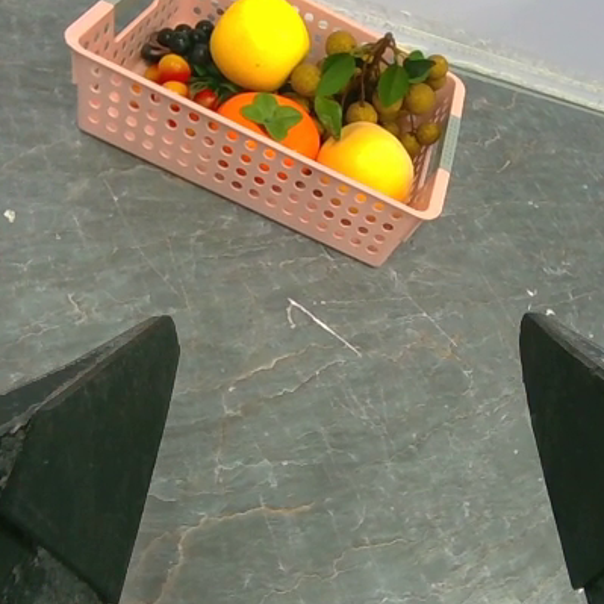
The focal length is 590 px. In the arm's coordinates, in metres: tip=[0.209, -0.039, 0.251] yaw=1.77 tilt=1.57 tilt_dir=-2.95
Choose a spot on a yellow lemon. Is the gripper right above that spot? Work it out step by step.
Yellow lemon: pixel (258, 38)
Going straight down, the gripper lands at: (186, 545)
Error right in the picture ~ -0.017 m (measured parallel to the ground, though from here the point appears right of the landing spot)
Error up in the picture ~ 0.354 m
Picture right, in the arm's axes = (cos(yaw), sin(yaw)) = (cos(1.77), sin(1.77)) = (-0.198, 0.980)
Picture up, in the arm's axes = (-sin(yaw), cos(yaw)) = (-0.980, -0.198)
Move = error right * picture right + error up * picture up = -0.017 * (-0.198, 0.980) + 0.354 * (-0.980, -0.198) = (-0.344, -0.087) m
Target = tip + move = (0.209, -0.039) + (-0.344, -0.087) = (-0.135, -0.126) m
Length of the move = sqrt((-0.344)**2 + (-0.087)**2) = 0.355 m
Lined up (within 0.02 m)? 0.355 >= 0.02, so no
